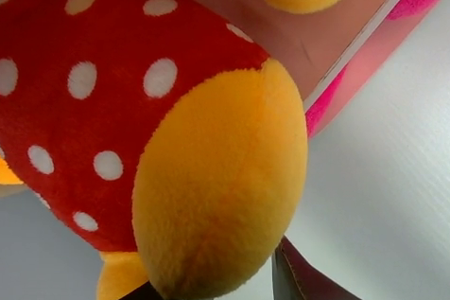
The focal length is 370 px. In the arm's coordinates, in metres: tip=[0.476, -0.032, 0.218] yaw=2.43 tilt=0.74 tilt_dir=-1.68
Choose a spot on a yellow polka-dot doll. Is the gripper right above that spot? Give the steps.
Yellow polka-dot doll: at (110, 95)
Going straight down, the gripper lands at: (350, 164)
Error right in the picture ≈ 0.002 m
Error up in the picture ≈ 0.059 m
Picture right, in the arm's axes = (cos(yaw), sin(yaw)) = (cos(2.43), sin(2.43)) = (-0.757, 0.653)
Picture up, in the arm's axes = (-sin(yaw), cos(yaw)) = (-0.653, -0.757)
Move = error right * picture right + error up * picture up = 0.002 * (-0.757, 0.653) + 0.059 * (-0.653, -0.757) = (-0.040, -0.043) m
Goal = tip + move = (0.476, -0.032) + (-0.040, -0.043) = (0.436, -0.075) m
Distance to move = sqrt((-0.040)^2 + (-0.043)^2) = 0.059 m
Lined up (within 0.02 m)? 0.059 >= 0.02, so no
